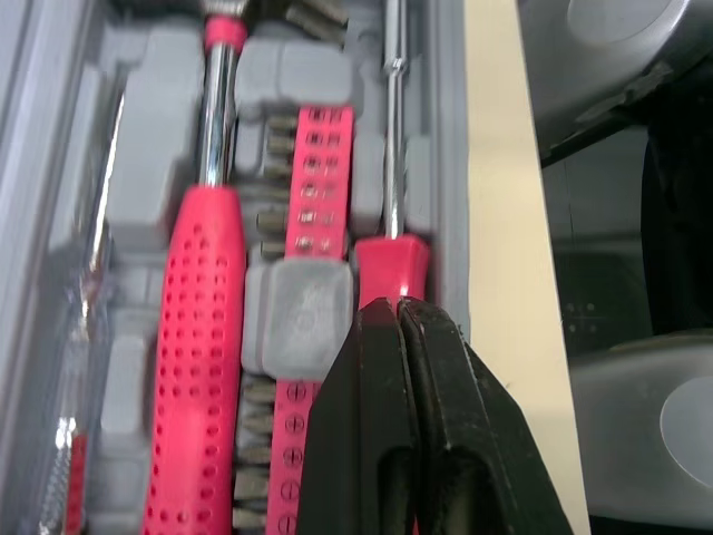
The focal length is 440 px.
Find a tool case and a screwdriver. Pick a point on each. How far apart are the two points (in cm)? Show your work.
Tool case: at (68, 50), depth ≈ 11.9 cm
Screwdriver: at (189, 501), depth ≈ 10.0 cm
Offset in the image plane ≈ 12.0 cm
Depth offset = 11.9 − 10.0 = 1.9 cm
Distance = √(offset in the image plane² + depth offset²) = √(12.0² + 1.9²) = 12.1 cm
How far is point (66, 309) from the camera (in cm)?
11.1
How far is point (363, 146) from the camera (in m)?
0.12
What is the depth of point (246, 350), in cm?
11.1
